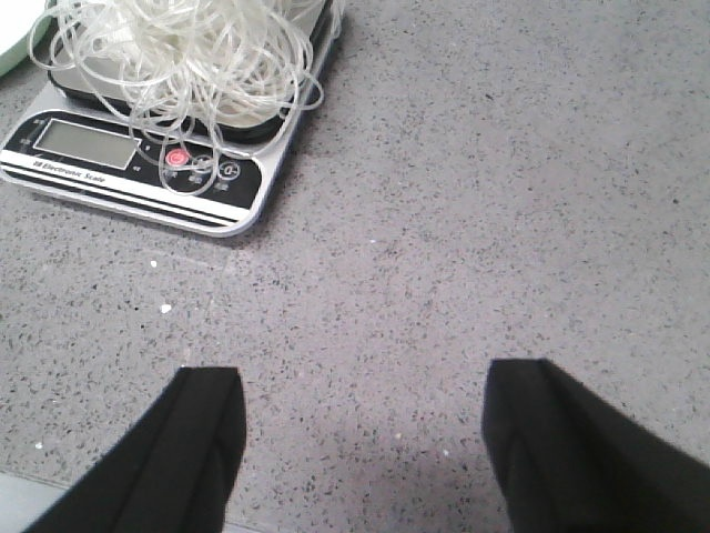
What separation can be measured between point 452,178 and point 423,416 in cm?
14.3

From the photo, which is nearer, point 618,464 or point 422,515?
point 618,464

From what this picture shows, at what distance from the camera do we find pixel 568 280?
0.971 ft

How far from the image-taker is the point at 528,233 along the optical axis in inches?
12.19

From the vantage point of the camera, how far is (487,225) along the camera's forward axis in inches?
12.24

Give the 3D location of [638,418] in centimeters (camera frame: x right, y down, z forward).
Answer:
(13.6, 7.8, 26.1)

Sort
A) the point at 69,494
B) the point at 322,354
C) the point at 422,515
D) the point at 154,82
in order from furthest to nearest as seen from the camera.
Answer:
1. the point at 154,82
2. the point at 322,354
3. the point at 422,515
4. the point at 69,494

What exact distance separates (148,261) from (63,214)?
58 millimetres

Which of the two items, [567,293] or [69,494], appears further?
[567,293]

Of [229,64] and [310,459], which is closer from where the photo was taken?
[310,459]

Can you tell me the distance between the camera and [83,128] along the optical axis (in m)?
0.306

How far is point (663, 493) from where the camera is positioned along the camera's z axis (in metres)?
0.066

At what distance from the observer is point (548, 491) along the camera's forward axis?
0.245 feet

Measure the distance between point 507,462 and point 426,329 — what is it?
186mm

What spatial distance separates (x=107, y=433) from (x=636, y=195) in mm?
311

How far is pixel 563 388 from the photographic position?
93 mm

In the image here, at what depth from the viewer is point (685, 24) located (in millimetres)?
406

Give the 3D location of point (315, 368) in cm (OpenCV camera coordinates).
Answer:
(-1.8, 5.6, 26.6)

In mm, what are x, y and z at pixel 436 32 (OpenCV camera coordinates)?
(60, -157, 391)

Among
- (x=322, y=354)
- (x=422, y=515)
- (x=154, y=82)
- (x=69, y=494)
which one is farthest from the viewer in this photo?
(x=154, y=82)

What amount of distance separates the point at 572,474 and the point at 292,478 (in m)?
0.187

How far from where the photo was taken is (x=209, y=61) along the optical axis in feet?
0.942
